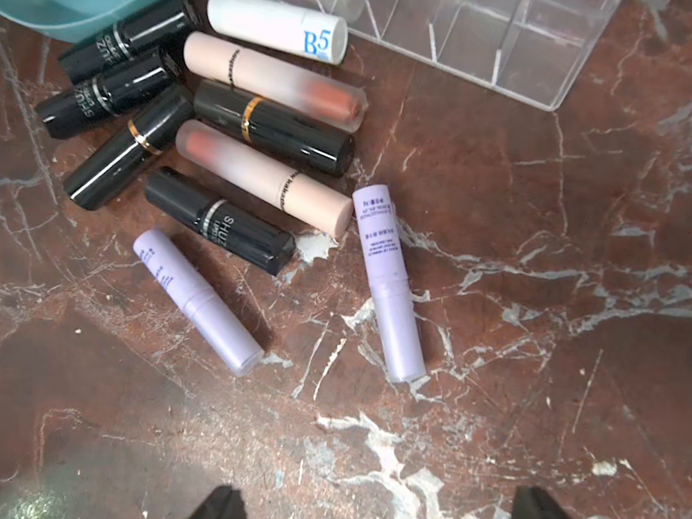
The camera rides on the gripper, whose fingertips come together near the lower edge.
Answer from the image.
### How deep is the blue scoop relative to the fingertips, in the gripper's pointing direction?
208 mm.

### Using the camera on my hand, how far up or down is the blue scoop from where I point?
Up: 106 mm.

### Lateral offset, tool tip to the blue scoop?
Left: 177 mm.

